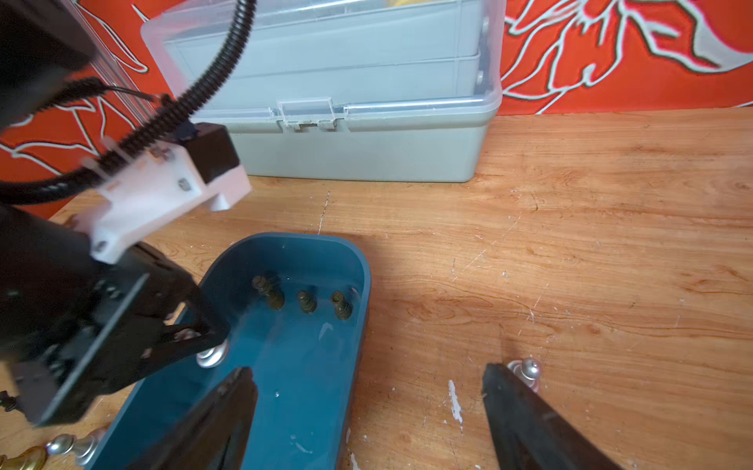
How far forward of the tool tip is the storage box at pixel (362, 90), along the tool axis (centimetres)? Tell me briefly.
27.3 cm forward.
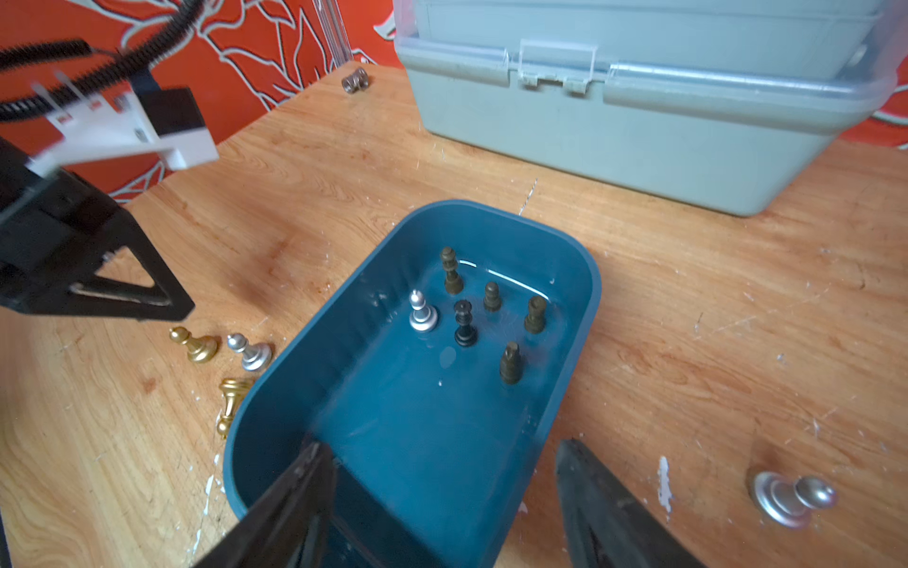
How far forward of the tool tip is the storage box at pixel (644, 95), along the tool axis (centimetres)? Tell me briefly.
23.5 cm forward.
